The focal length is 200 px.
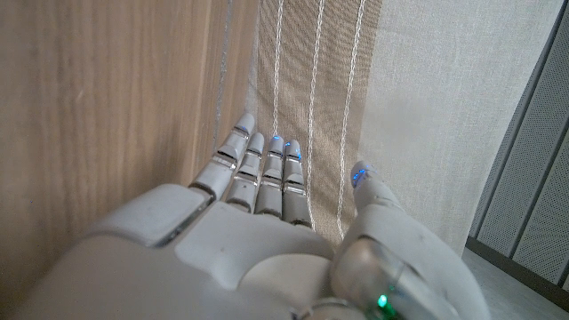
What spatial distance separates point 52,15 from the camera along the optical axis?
7.8 centimetres

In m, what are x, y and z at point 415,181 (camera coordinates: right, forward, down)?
(0.408, 0.635, 0.043)

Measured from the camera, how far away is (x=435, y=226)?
672mm

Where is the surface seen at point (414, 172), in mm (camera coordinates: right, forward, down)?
(401, 628, 17)

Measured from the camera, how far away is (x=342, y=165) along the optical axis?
0.610 metres

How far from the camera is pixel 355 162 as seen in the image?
0.614 m

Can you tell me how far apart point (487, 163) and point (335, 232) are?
1.681 ft

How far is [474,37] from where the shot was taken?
54.0 centimetres

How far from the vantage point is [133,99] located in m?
0.129

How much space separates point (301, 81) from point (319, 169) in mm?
241

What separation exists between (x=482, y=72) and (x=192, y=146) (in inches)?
30.29

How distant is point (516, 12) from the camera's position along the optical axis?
52.7 centimetres

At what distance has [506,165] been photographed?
1.039 metres

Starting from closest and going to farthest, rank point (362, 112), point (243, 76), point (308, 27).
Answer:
point (243, 76)
point (308, 27)
point (362, 112)

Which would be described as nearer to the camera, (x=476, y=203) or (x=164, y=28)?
(x=164, y=28)

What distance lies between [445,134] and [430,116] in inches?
2.89

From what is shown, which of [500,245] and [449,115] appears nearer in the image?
[449,115]

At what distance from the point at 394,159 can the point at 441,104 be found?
0.630ft

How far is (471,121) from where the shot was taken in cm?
59.2

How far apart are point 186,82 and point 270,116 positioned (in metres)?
0.381

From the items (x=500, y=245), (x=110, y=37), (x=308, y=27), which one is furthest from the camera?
(x=500, y=245)

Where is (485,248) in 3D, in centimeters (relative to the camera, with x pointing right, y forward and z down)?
(112.9, 113.4, 42.8)

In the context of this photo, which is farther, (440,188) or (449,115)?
(440,188)
